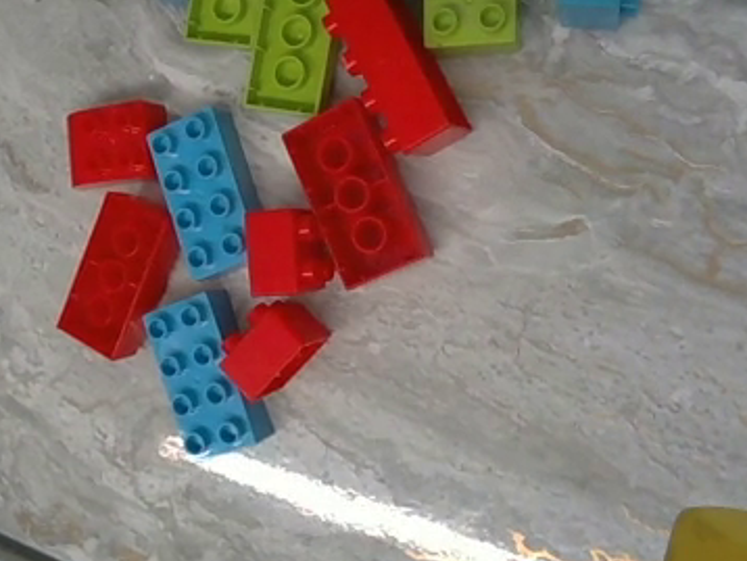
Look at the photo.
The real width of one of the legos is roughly 3.4 centimetres.
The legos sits 29.9 centimetres from the camera.
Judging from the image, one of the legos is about 6.4 centimetres long.
